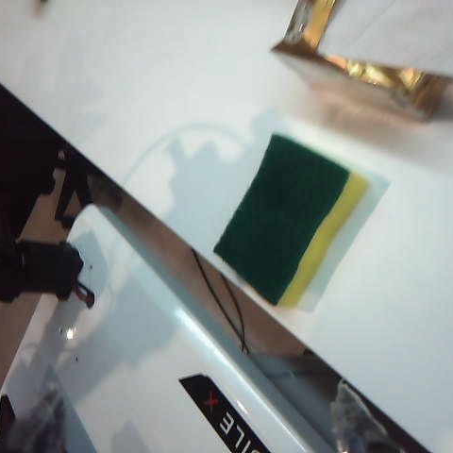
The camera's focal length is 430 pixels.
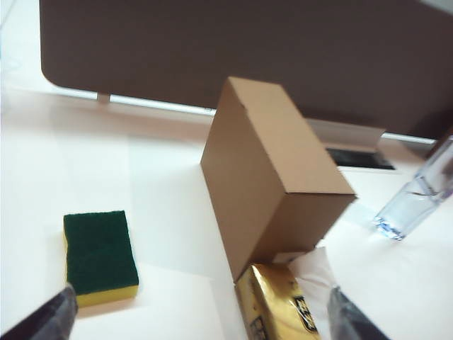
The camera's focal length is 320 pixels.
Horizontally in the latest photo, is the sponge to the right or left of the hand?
Left.
